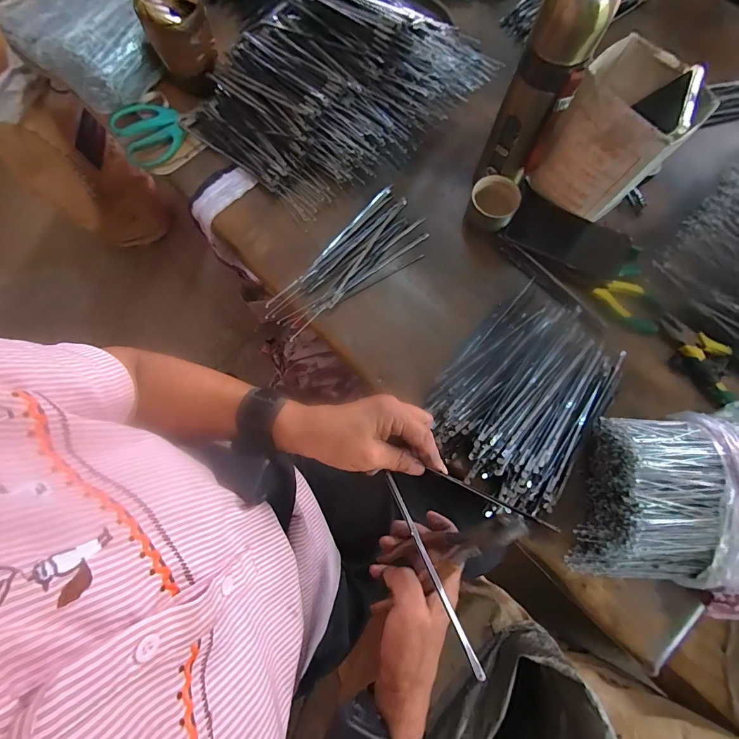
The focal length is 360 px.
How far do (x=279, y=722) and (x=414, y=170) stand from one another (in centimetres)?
62.3

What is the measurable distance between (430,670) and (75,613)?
25.1 centimetres

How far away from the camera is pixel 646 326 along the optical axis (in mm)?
480

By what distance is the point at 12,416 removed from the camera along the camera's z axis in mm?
184

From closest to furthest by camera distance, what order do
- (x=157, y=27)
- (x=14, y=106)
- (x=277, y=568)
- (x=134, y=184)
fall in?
(x=277, y=568) → (x=157, y=27) → (x=14, y=106) → (x=134, y=184)

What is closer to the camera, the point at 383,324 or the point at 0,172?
the point at 383,324

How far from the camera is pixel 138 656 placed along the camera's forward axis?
0.172 metres

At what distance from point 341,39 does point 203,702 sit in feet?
2.272

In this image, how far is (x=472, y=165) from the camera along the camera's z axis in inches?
21.54

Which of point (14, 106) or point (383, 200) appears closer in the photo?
point (383, 200)

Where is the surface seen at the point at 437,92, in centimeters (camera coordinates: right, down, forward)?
(9.7, -39.5, 51.8)

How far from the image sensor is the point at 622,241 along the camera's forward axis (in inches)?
19.80

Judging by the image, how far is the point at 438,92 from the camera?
520 mm

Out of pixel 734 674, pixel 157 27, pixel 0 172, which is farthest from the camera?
pixel 0 172

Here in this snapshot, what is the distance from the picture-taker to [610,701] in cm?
62.2

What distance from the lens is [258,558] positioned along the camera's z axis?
285 mm

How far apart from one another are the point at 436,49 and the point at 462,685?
864mm

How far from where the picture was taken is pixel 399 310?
1.633 ft

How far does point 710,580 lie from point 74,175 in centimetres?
138.1

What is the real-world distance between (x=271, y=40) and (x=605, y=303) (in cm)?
59.2

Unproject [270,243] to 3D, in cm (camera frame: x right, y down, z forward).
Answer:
(-13.7, -17.5, 50.8)

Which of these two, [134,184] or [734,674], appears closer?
[734,674]

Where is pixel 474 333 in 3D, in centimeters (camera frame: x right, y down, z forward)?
(14.0, -4.9, 48.5)
